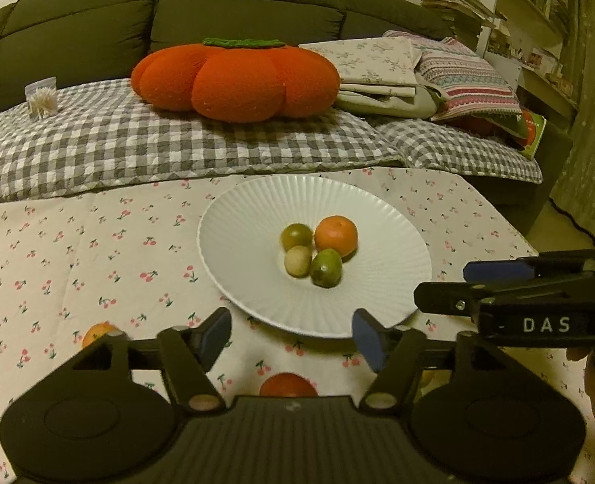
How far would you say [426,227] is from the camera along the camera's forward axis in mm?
376

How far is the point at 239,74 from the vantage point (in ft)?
1.14

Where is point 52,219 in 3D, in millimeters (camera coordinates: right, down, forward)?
(-303, -29, 281)

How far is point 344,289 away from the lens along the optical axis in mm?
264

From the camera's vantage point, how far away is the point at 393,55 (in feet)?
1.95

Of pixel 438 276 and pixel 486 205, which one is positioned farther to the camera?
pixel 486 205

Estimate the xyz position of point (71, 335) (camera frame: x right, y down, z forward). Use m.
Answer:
(-0.184, 0.076, 0.186)

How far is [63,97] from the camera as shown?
0.50 meters

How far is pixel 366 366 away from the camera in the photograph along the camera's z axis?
21.5 cm

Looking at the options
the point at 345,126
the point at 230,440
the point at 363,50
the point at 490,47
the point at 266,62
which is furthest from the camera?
the point at 490,47

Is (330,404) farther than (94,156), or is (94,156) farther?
(94,156)

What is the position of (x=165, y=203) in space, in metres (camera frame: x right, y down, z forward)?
(-0.157, -0.046, 0.332)

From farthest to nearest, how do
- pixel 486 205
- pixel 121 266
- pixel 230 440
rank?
pixel 486 205 > pixel 121 266 > pixel 230 440

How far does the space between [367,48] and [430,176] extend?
412mm

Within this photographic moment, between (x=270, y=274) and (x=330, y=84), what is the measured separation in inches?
12.99

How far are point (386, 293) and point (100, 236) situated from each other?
0.29m

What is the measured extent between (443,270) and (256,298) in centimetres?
21.8

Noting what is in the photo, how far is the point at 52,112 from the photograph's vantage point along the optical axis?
1.278 ft

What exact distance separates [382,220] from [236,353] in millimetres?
203

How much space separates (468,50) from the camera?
0.66m

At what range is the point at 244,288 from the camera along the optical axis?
0.22m

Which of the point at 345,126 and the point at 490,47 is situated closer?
the point at 345,126

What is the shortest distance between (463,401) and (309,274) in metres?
0.22
